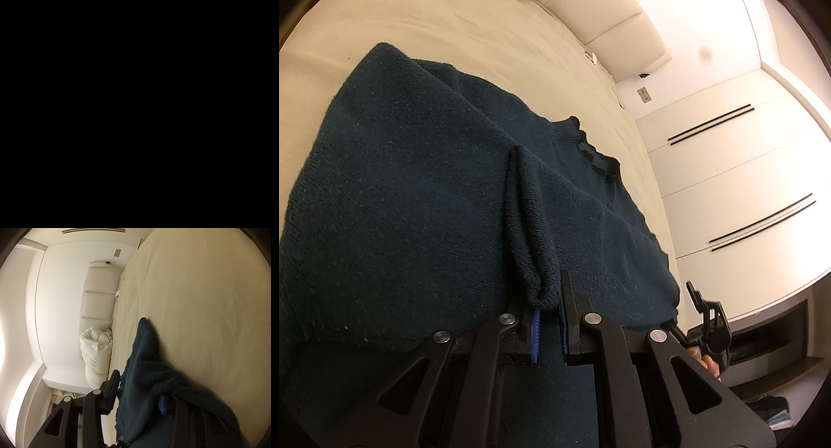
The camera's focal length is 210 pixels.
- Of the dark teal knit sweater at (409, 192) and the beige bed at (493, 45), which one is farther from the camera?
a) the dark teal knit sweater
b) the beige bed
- b
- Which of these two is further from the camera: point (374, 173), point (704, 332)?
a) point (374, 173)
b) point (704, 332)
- b
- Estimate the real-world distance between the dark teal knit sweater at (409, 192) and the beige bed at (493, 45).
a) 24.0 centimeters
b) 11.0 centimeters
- a
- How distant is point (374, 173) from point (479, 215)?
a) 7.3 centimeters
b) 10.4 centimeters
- a
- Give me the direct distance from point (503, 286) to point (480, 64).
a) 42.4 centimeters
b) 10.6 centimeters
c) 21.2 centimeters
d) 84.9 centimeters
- c
